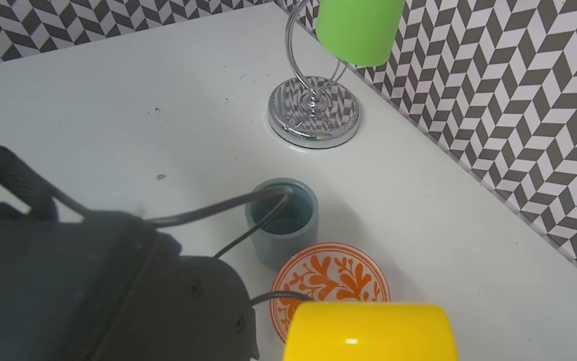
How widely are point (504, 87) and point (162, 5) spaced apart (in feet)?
2.127

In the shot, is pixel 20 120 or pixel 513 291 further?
pixel 20 120

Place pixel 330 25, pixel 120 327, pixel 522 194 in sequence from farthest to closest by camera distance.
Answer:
pixel 522 194 > pixel 330 25 > pixel 120 327

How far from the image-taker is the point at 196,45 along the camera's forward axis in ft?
2.176

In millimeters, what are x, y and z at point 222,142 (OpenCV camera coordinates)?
(-91, -49, 506)

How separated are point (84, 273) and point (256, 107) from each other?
0.491m

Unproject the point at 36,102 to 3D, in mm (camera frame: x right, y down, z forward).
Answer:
(-350, -95, 549)

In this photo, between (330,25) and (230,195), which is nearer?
(330,25)

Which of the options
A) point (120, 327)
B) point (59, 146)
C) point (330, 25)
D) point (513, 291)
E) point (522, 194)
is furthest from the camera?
point (59, 146)

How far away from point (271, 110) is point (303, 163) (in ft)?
0.326

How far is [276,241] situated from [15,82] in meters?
0.488

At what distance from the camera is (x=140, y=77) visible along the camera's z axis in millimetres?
594

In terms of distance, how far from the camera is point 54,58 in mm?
617

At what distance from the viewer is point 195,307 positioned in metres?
0.104

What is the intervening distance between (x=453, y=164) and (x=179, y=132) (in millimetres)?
426

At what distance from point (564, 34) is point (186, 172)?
476 millimetres

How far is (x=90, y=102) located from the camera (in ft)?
1.812

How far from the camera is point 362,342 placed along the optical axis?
0.066 metres

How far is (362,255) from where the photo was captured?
31.7cm

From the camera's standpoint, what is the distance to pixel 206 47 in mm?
659

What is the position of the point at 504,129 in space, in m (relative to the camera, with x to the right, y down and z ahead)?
(0.294, -0.066, 0.399)

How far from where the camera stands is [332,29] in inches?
12.63

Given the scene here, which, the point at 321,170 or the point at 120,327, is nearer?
the point at 120,327
